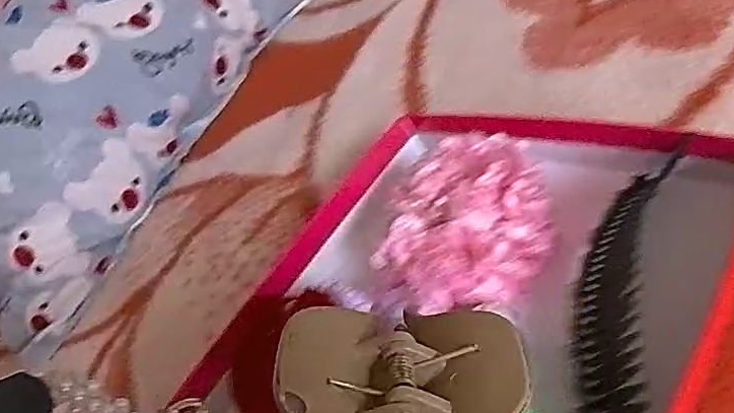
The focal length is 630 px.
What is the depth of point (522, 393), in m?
0.107
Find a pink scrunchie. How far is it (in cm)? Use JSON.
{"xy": [469, 231], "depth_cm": 26.2}
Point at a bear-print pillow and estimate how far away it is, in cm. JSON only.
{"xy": [13, 166], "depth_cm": 43.8}
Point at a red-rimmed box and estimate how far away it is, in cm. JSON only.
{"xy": [701, 231], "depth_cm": 23.7}
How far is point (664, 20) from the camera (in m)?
0.329
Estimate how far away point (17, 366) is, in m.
0.466
